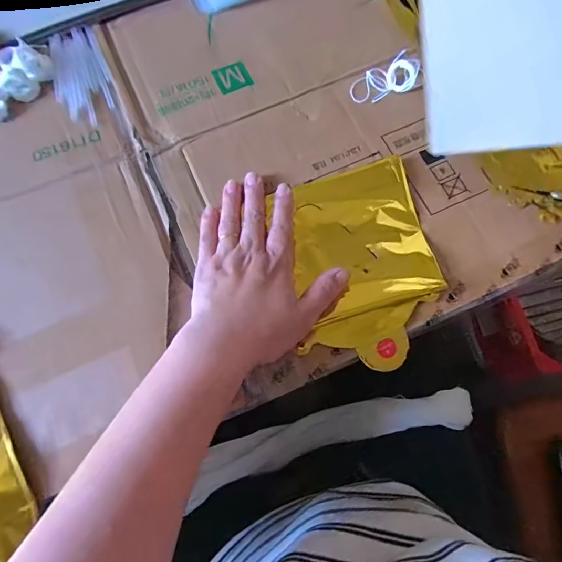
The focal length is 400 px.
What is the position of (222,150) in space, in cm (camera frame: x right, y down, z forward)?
(-5.4, -12.1, 37.0)

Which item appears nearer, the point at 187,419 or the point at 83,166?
the point at 187,419

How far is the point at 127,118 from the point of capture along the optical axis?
15.16 inches

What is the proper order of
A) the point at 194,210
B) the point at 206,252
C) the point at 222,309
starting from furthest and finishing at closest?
the point at 194,210 → the point at 206,252 → the point at 222,309

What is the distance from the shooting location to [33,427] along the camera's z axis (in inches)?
11.41

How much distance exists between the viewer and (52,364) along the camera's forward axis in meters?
0.299

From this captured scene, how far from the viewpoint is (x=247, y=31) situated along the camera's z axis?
0.426m

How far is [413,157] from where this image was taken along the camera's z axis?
362 mm

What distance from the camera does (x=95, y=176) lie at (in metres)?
0.363

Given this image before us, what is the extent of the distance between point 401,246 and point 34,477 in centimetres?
32.4

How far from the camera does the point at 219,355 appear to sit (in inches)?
10.03

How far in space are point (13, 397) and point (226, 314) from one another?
6.88 inches

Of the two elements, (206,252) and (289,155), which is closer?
(206,252)

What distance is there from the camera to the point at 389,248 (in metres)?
0.330

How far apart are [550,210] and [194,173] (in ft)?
1.023

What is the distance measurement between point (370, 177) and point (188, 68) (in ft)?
0.723

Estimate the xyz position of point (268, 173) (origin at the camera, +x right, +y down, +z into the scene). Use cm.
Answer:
(-1.1, -9.7, 36.1)

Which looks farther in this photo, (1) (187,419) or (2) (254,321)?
(2) (254,321)

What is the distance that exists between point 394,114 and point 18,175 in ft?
1.162

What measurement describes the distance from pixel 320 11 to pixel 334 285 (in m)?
0.316

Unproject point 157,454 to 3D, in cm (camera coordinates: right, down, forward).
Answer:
(-6.9, 9.7, 22.2)

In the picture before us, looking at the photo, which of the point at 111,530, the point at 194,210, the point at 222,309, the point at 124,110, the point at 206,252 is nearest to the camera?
the point at 111,530

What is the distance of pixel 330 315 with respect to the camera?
31.6 cm
